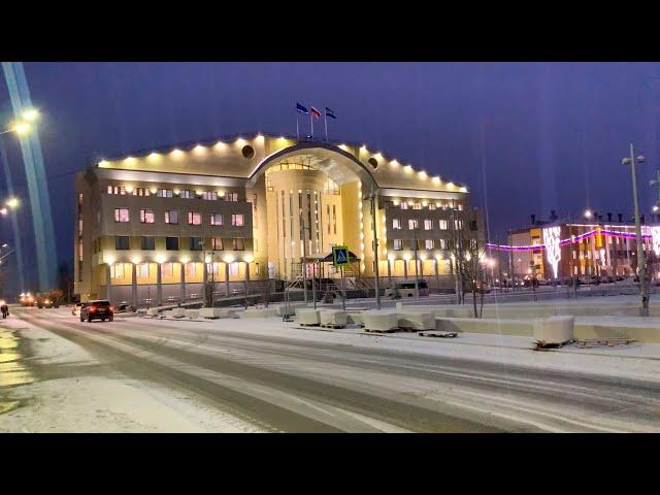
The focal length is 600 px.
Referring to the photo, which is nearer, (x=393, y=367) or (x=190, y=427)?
(x=190, y=427)

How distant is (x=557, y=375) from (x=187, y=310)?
38394mm

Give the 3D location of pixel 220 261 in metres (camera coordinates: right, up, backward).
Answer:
(-14.39, -1.82, -78.56)

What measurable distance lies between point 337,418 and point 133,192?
7220 cm

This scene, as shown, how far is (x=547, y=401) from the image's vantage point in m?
9.16

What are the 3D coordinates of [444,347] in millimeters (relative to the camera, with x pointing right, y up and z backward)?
(3463, -2998, -18062)

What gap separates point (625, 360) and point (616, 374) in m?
1.93

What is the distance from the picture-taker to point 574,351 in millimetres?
15117

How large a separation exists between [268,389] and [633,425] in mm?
6127

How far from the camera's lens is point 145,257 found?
7394 cm

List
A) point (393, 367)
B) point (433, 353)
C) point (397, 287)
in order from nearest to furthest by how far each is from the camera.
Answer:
point (393, 367) < point (433, 353) < point (397, 287)

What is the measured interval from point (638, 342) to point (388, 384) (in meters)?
8.11

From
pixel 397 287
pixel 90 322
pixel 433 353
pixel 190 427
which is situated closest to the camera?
pixel 190 427

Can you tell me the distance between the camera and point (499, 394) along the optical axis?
9883mm

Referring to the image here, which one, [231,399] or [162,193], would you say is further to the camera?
[162,193]

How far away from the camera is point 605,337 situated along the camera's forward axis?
1609 centimetres

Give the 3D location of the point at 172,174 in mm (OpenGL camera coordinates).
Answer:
(-20243, 9358, -77188)

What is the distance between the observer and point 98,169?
2881 inches

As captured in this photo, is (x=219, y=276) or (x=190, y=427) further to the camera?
(x=219, y=276)

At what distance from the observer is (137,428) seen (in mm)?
7816

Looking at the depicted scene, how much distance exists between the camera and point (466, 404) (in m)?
9.10

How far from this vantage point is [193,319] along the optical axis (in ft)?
143

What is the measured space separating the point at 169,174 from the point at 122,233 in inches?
391
